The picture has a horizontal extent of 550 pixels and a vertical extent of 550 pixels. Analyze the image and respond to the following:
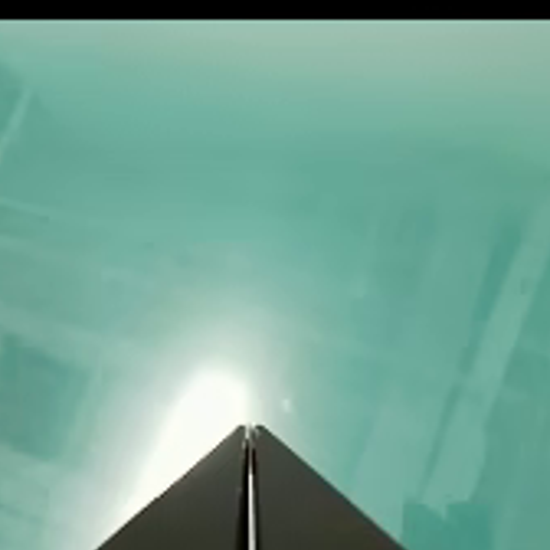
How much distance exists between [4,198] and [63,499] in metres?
0.188

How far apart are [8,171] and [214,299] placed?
164 millimetres

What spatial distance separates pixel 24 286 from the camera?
0.432 m

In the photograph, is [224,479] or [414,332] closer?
[224,479]

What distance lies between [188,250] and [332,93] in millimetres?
120

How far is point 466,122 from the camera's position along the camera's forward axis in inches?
16.31

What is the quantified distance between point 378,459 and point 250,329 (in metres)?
0.095

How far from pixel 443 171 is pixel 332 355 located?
0.113 metres

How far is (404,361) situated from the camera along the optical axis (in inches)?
15.32

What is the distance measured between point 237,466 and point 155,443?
0.871 feet

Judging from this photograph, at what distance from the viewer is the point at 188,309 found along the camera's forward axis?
413mm

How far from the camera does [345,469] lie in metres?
0.379

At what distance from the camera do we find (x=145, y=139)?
0.451m

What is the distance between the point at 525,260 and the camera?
38.7 centimetres

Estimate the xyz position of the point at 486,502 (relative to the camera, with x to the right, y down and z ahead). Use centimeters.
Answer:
(10.1, 10.9, 36.2)

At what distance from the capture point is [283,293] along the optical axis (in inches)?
16.05

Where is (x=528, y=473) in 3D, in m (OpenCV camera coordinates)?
(0.120, 0.095, 0.363)

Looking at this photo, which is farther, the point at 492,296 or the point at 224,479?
the point at 492,296

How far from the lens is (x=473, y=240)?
1.295 ft

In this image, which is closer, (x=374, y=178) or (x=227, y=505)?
(x=227, y=505)

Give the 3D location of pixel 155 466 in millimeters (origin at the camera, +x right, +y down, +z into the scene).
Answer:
(-63, 102, 390)
